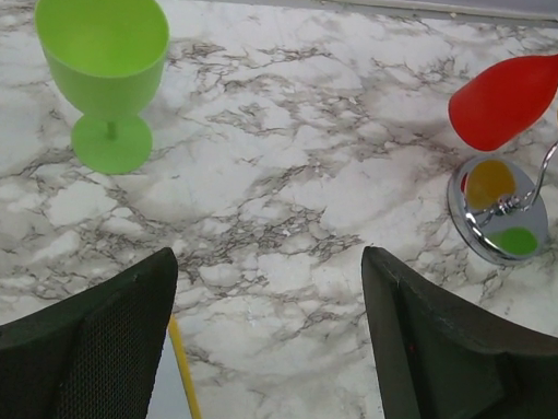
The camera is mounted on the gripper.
What is the depth value of the surface at column 92, row 384?
A. 164 millimetres
B. 613 millimetres
C. 85 millimetres
D. 317 millimetres
C.

How far apart are the surface at column 92, row 384 and the surface at column 168, row 73 in real space, point to point?
A. 438 millimetres
B. 1547 millimetres
C. 233 millimetres
D. 823 millimetres
A.

Which is farther out, the surface at column 530, row 185 or the surface at column 191, row 219?
A. the surface at column 191, row 219
B. the surface at column 530, row 185
B.

What's the z-distance of the surface at column 331, row 340 from the camera?
A. 227 millimetres
B. 428 millimetres
B.

